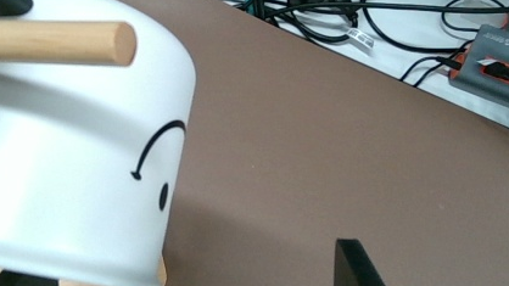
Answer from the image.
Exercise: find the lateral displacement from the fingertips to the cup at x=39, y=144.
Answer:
4.0 cm left.
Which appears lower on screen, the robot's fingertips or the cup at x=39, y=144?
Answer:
The robot's fingertips.
